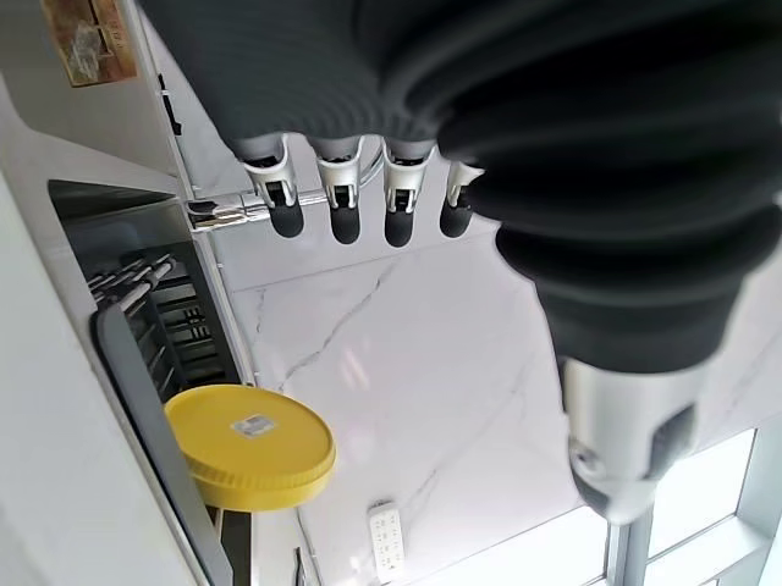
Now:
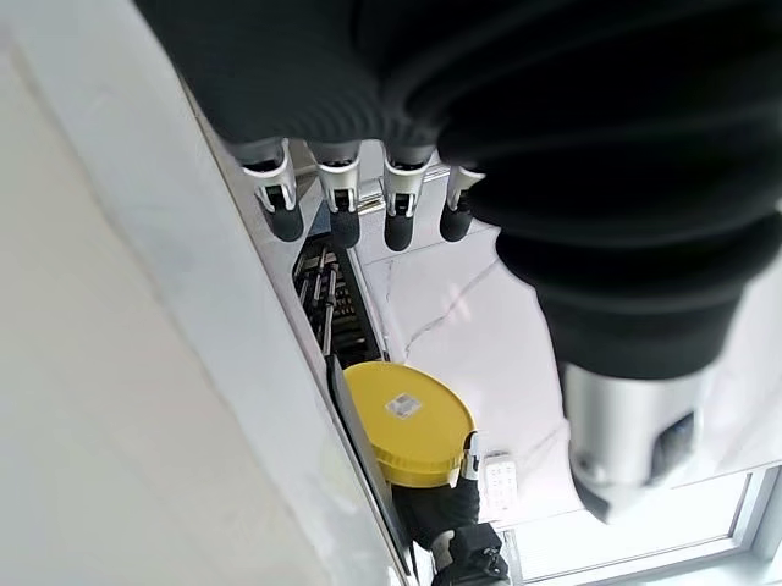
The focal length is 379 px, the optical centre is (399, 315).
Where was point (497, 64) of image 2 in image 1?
on the gripper
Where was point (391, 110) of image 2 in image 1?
on the gripper
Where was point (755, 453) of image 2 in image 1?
hidden
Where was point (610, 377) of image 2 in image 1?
on the gripper
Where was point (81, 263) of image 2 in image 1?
out of view
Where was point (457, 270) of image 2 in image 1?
[334, 301]
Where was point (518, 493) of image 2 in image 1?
[406, 548]
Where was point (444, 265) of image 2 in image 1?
[320, 295]
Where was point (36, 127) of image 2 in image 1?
out of view
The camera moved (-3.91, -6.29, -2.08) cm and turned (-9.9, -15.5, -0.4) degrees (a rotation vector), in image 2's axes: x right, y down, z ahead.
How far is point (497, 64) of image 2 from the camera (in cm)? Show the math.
Same point in image 1: it moves with the camera, so can't triangulate
Estimated depth: about 5.0 cm
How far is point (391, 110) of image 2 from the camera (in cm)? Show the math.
Same point in image 1: it moves with the camera, so can't triangulate
Estimated depth: about 6.4 cm
